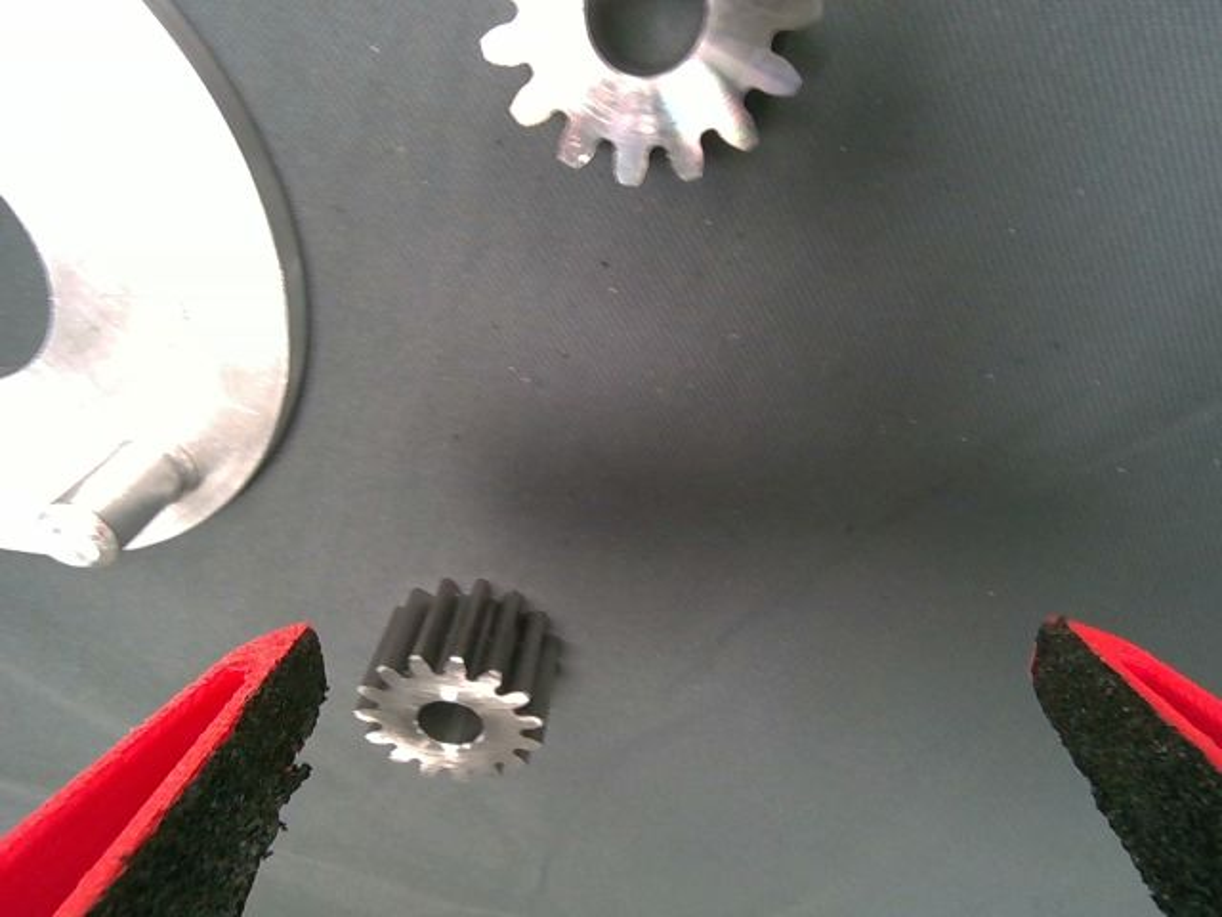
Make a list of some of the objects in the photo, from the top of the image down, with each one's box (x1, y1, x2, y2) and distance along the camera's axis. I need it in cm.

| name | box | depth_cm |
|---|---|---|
| silver metal gear | [481, 0, 823, 185] | 8.8 |
| round metal plate | [0, 0, 304, 554] | 11.9 |
| small metal gear | [353, 581, 559, 779] | 15.4 |

